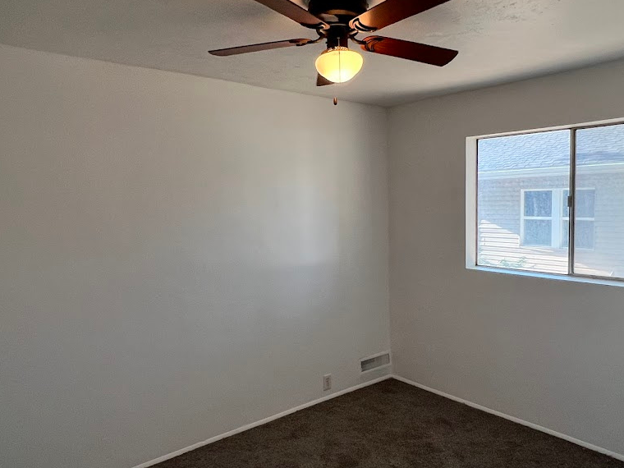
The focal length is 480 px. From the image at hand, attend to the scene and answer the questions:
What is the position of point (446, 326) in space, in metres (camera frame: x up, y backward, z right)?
(-0.78, -4.00, 1.14)

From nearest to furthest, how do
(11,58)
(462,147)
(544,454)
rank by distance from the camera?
1. (11,58)
2. (544,454)
3. (462,147)

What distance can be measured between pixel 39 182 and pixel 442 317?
308 centimetres

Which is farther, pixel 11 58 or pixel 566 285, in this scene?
pixel 566 285

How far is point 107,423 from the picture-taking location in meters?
2.95

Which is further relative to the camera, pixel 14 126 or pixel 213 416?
pixel 213 416

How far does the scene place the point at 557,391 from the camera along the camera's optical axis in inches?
128

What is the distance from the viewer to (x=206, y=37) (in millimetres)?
2408

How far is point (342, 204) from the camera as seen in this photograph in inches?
161

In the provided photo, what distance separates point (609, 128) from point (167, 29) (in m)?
2.71

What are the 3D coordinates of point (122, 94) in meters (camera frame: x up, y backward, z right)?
(0.83, -2.93, -1.13)

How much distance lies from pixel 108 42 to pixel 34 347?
1679 mm

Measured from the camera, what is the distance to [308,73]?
3107 mm

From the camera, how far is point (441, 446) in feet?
10.4

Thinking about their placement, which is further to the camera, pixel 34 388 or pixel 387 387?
pixel 387 387

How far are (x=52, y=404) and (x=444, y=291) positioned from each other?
2878mm

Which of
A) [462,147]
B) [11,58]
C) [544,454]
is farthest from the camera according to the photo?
[462,147]

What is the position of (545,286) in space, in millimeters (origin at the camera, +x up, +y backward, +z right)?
(-374, -3286, 1649)

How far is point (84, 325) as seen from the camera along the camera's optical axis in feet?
9.37

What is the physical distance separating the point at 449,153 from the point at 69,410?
318 cm

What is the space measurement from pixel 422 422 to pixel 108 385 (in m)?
2.19

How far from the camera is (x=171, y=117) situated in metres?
3.11

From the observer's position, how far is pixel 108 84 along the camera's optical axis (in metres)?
2.87
